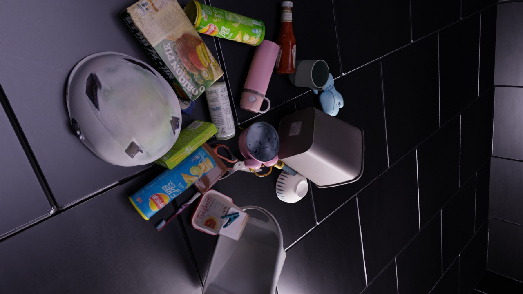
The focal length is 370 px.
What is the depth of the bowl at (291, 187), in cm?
123.5
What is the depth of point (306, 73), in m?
1.121
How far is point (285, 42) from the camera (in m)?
1.075
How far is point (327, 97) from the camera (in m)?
1.260
